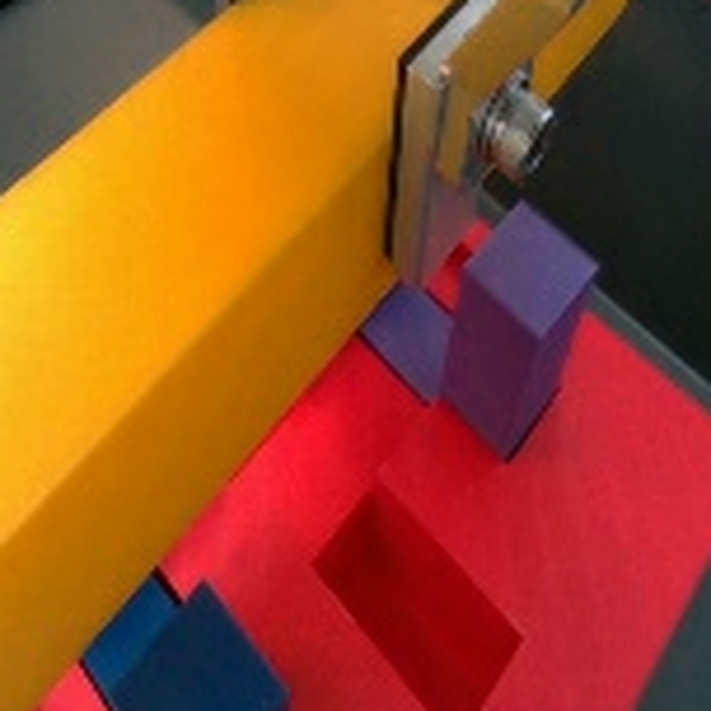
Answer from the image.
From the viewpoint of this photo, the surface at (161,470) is 10.7 centimetres away.
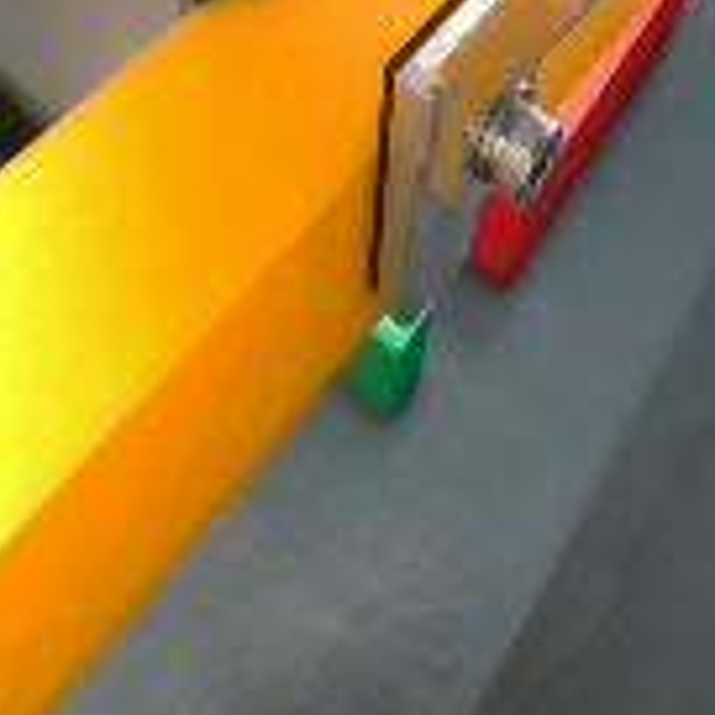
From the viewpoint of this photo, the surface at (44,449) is 10.2 centimetres away.
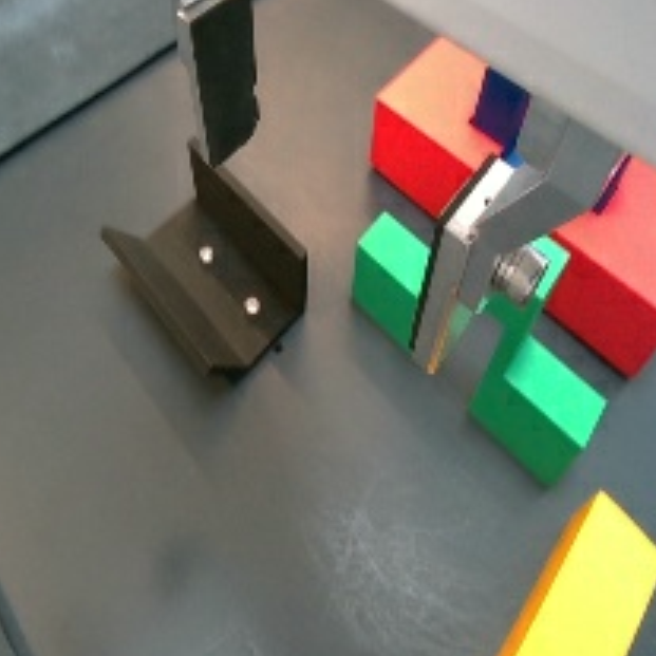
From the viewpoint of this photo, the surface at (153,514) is 28.8 centimetres away.
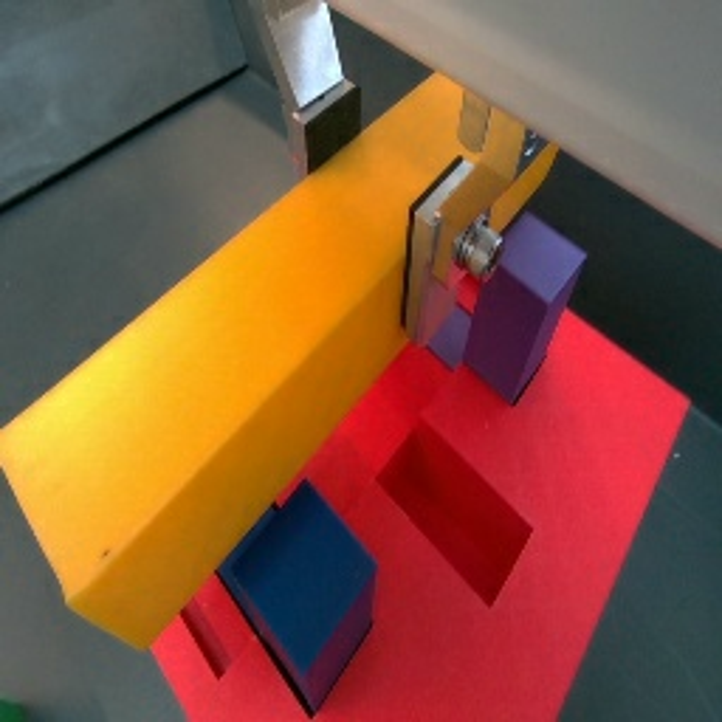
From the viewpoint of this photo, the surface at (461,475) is 20.9 centimetres away.
